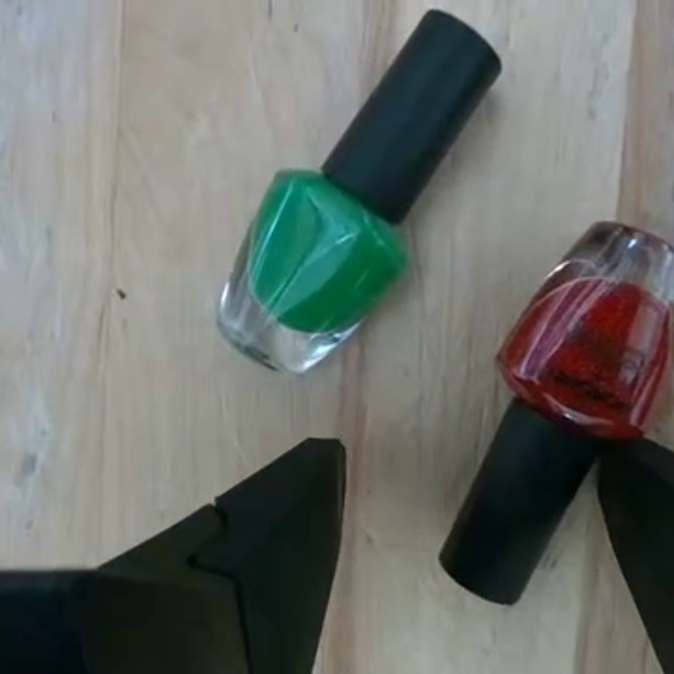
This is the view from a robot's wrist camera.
Q1. Work out how far the gripper fingertips are from the green nail polish bottle seen at (x=347, y=201). Use a full sentence.
A1. Measured at the fingertips, my distance to the green nail polish bottle seen at (x=347, y=201) is 0.05 meters.

Q2. Tell me whether the red nail polish bottle seen at (x=571, y=407) is above or below the gripper axis in the wrist view, and how far. Use a full sentence.
A2. The TCP, moving up or down in the tool frame to center on the red nail polish bottle seen at (x=571, y=407), needs to go 0.02 meters up.

